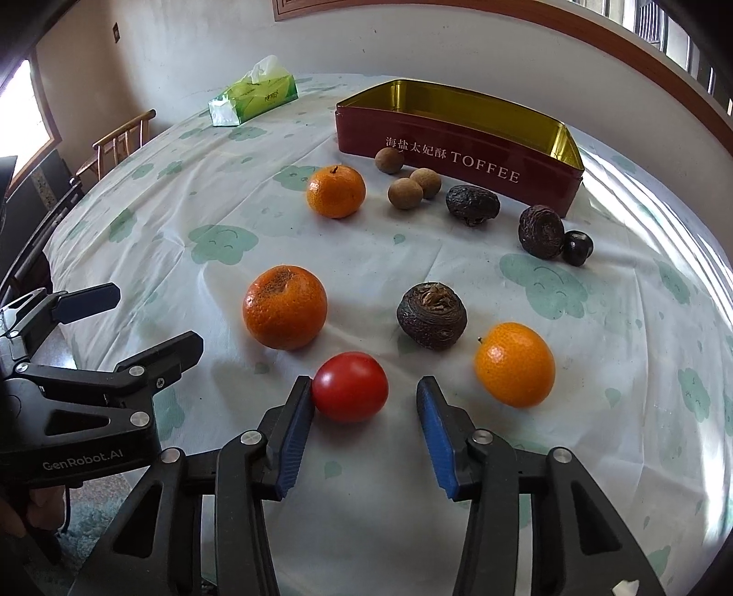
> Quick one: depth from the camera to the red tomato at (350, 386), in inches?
Approximately 4.0 inches
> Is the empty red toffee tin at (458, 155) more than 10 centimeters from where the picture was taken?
Yes
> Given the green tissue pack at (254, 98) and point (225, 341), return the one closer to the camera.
Point (225, 341)
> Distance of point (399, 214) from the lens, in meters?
Approximately 0.193 meters
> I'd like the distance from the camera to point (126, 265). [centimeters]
Approximately 18.7 centimeters
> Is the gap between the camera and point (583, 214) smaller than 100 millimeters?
No
